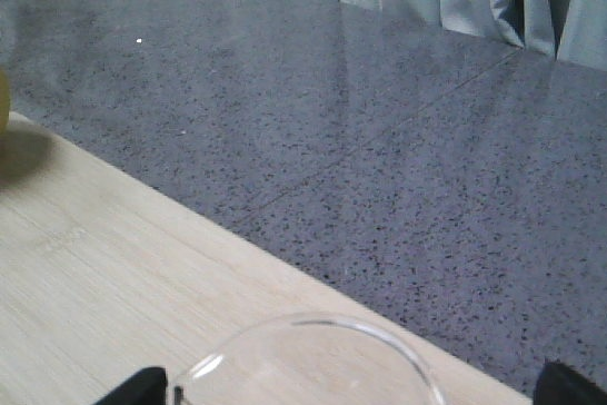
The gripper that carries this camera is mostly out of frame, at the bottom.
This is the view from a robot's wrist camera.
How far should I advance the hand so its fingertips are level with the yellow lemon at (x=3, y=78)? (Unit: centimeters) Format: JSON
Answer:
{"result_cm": 17.2}
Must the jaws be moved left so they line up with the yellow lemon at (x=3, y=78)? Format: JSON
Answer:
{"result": true}
